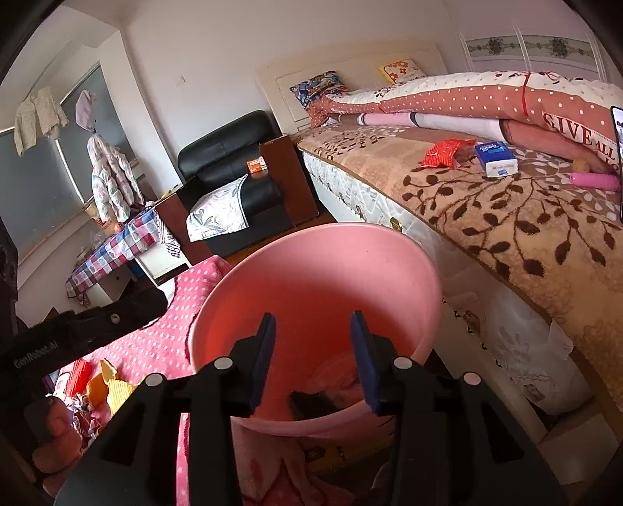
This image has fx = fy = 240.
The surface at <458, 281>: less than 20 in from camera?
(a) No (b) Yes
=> b
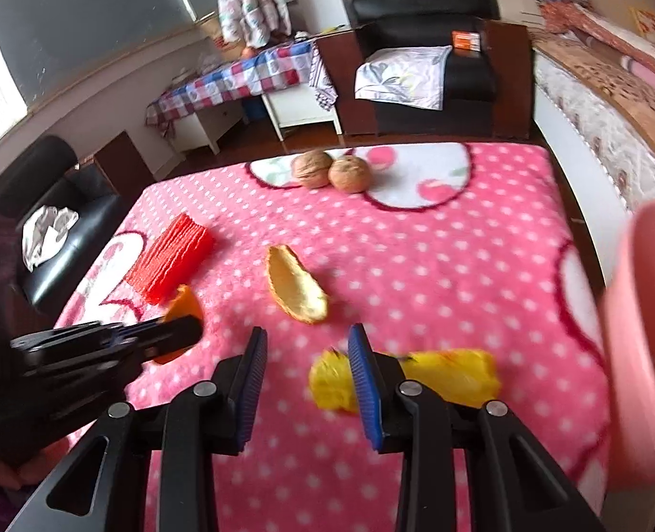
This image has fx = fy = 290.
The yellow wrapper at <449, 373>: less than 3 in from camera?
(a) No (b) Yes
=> a
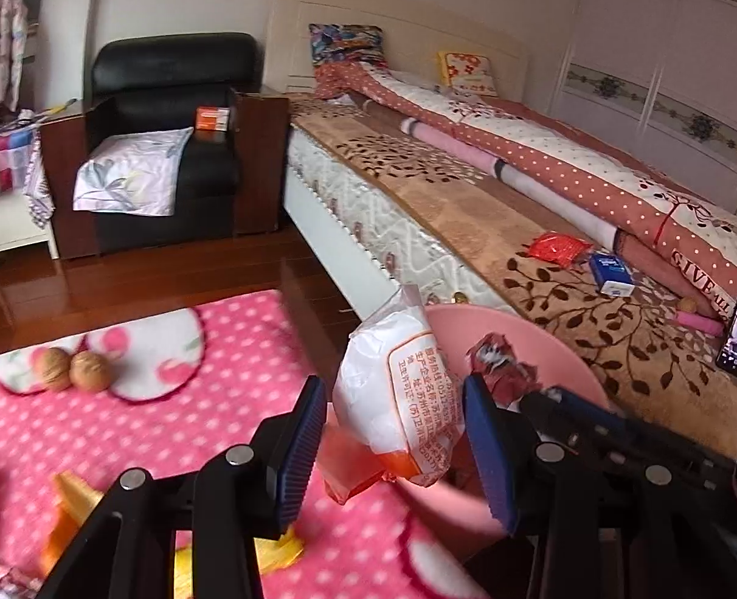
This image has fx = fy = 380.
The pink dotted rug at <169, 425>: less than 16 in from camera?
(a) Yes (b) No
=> a
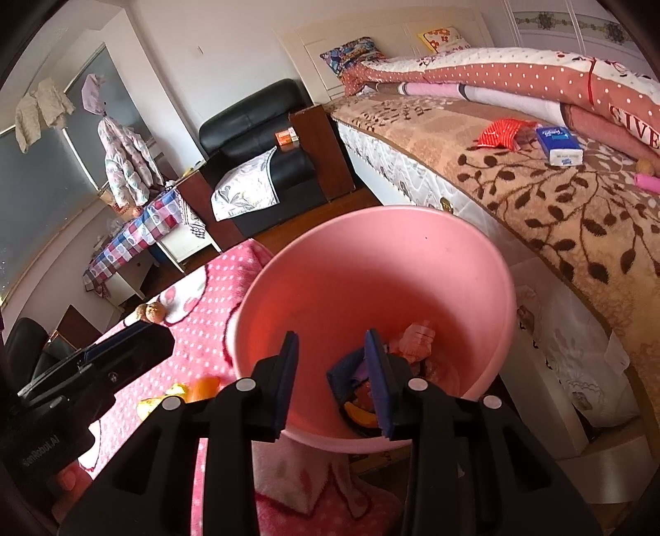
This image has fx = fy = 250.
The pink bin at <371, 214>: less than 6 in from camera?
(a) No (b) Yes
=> a
